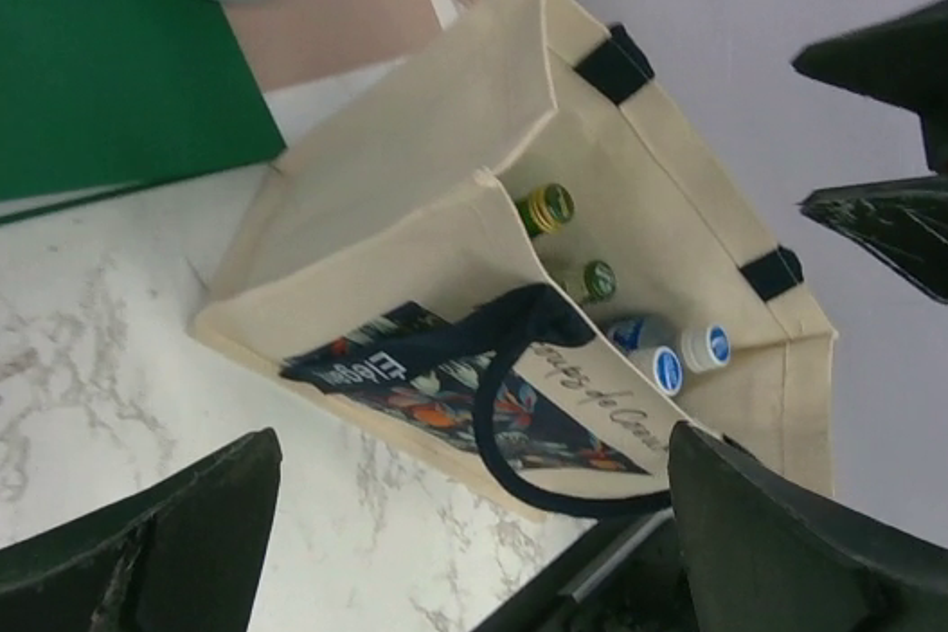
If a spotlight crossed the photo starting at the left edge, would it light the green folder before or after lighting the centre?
before
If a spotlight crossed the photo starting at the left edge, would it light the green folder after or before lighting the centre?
before
